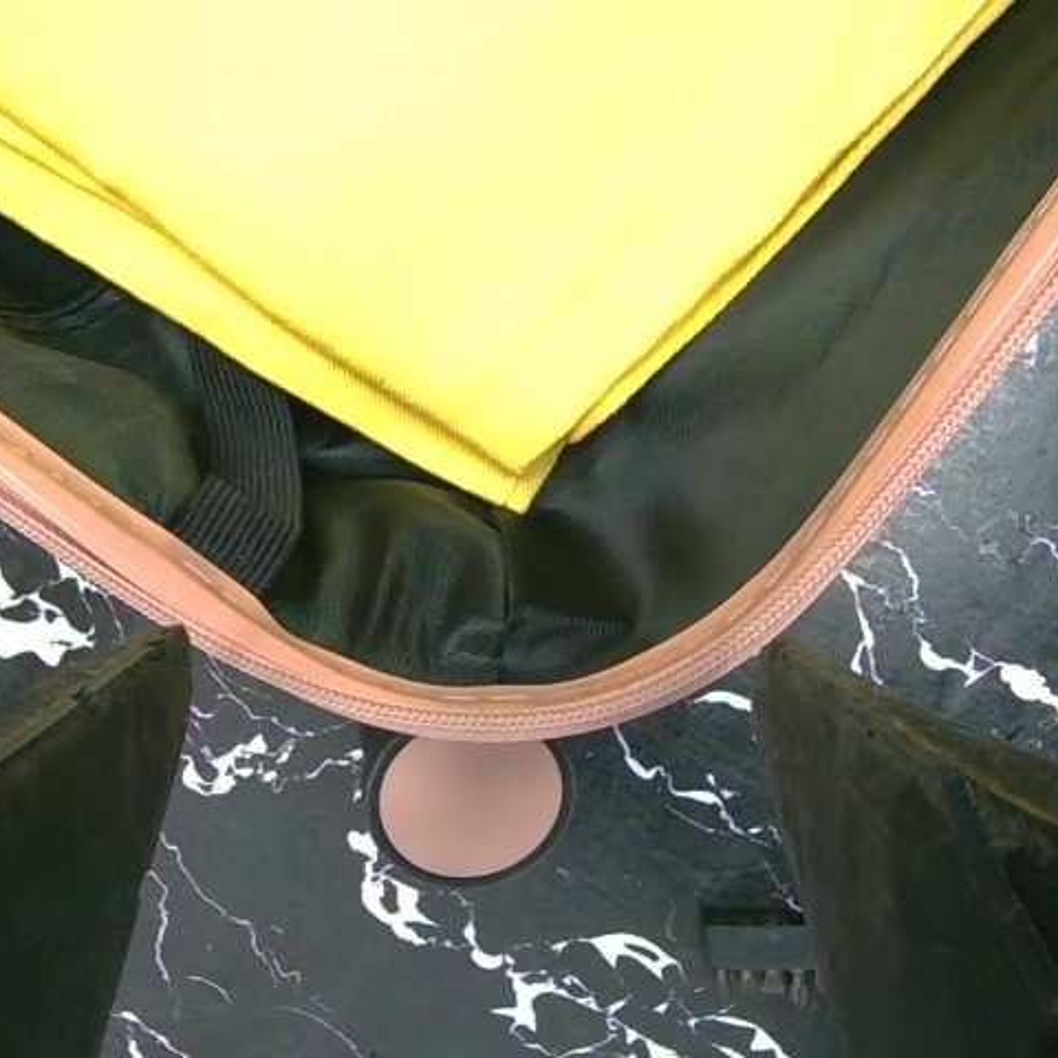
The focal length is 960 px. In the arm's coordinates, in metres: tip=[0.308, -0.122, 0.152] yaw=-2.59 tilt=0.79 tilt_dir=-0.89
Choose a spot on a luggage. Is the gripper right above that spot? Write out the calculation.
Luggage: at (457, 618)
Where the gripper would land: (501, 598)
Error right in the picture: about -0.008 m
Error up in the picture: about -0.004 m
Picture right, in the arm's axes = (cos(yaw), sin(yaw)) = (cos(-2.59), sin(-2.59)) = (-0.852, -0.524)
Picture up, in the arm's axes = (-sin(yaw), cos(yaw)) = (0.524, -0.852)
Move = error right * picture right + error up * picture up = -0.008 * (-0.852, -0.524) + (-0.004) * (0.524, -0.852) = (0.005, 0.008) m
New position = tip + move = (0.308, -0.122) + (0.005, 0.008) = (0.313, -0.114) m
Length of the move = sqrt(0.005^2 + 0.008^2) = 0.009 m
Lined up (within 0.02 m)? 0.009 < 0.02, so yes
